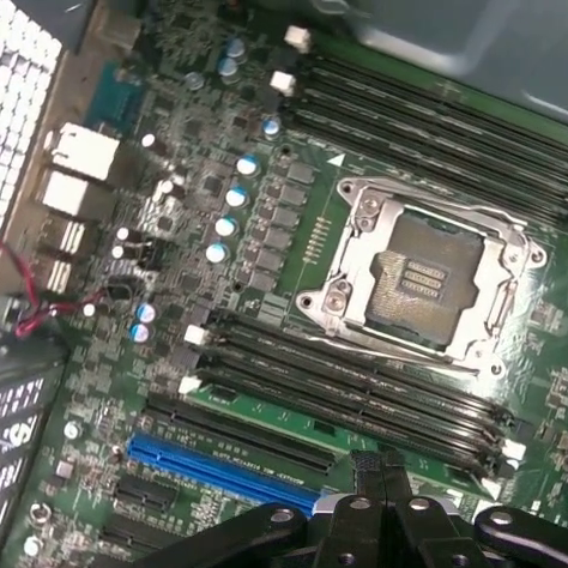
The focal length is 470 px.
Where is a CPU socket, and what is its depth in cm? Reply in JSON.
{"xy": [420, 288], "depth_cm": 22.0}
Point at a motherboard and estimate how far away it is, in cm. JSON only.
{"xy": [355, 252], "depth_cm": 21.4}
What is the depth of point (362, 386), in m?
0.220
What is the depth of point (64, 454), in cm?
22.2
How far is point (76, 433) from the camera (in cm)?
21.8
